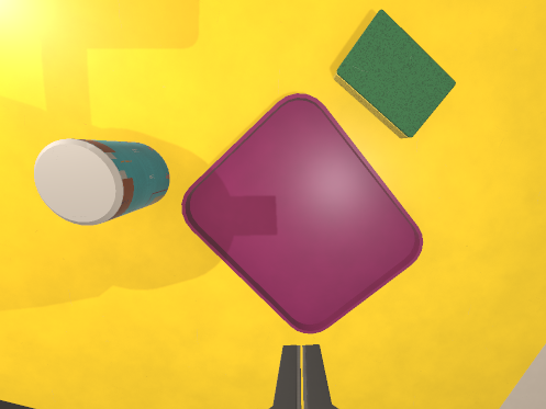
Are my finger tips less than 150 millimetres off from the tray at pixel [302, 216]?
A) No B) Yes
A) No
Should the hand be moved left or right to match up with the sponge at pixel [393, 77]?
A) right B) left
A) right
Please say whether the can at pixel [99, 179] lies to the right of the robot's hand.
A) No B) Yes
A) No
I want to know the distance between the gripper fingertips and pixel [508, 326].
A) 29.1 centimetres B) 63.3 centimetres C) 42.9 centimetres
C) 42.9 centimetres
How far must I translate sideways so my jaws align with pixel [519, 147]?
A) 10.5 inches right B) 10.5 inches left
A) 10.5 inches right
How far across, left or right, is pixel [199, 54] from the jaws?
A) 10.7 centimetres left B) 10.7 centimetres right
A) 10.7 centimetres left
